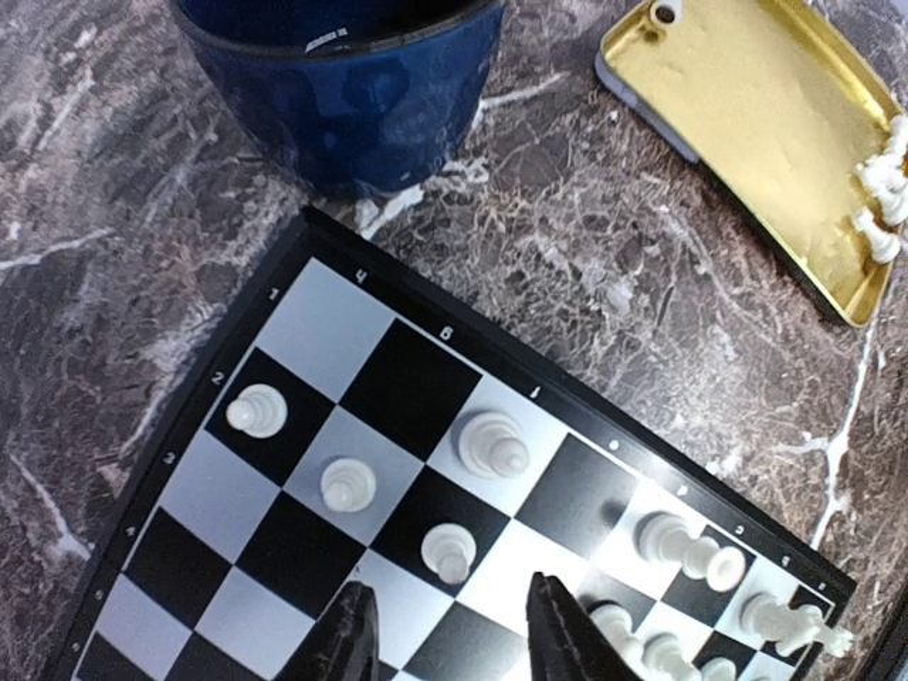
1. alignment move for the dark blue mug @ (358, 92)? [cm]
2.1 centimetres left / 9.8 centimetres up
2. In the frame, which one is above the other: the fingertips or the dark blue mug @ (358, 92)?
the dark blue mug @ (358, 92)
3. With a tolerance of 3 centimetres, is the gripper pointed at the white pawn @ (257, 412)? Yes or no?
no
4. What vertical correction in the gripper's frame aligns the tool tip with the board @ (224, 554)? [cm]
2.9 centimetres down
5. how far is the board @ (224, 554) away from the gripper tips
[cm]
approx. 8.4 centimetres
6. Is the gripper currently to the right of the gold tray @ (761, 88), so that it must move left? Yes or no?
no
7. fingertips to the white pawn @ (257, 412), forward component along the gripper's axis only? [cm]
approx. 5.0 centimetres
